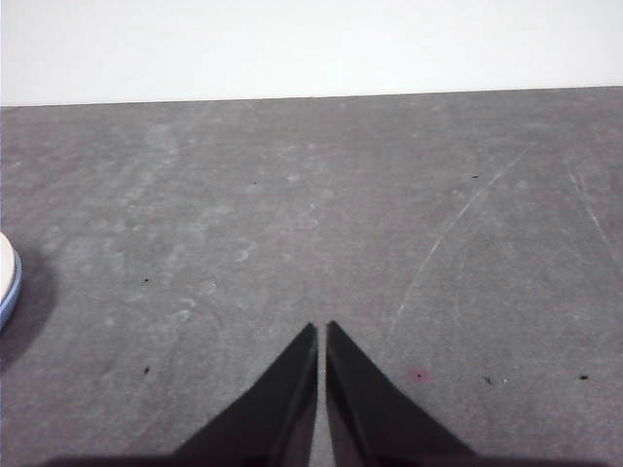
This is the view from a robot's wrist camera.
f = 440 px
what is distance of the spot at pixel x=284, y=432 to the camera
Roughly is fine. Approximately 73 mm.
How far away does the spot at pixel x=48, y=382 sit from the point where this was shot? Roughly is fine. Approximately 256 mm.
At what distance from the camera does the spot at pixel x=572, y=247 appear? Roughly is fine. Approximately 348 mm.
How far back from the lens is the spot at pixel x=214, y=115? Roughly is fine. Approximately 640 mm.
